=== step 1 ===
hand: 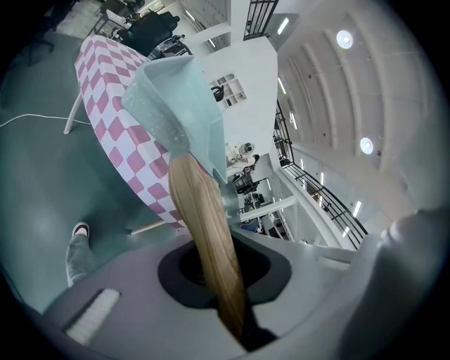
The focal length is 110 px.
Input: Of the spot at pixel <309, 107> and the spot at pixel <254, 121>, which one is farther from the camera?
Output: The spot at pixel <309, 107>.
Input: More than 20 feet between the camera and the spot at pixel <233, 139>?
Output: No.
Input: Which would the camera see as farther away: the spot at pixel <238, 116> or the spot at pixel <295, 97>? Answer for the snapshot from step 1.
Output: The spot at pixel <295, 97>.
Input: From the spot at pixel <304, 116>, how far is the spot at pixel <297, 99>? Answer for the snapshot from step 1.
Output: 4 feet.
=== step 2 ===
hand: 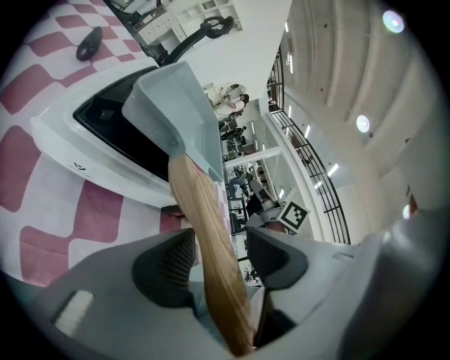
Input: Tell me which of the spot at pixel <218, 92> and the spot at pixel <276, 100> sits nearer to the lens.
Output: The spot at pixel <218, 92>.
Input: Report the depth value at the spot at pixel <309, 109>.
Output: 14 feet.
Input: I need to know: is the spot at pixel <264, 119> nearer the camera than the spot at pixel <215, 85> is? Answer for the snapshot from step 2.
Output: No.
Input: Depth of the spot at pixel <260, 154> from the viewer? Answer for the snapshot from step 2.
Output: 13 feet.
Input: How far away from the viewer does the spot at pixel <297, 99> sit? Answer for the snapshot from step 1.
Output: 17 feet.
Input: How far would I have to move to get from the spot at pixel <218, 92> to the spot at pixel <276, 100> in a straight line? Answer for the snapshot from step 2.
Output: 13 feet.
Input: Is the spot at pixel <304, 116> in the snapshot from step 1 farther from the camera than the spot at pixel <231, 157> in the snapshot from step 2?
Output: Yes.
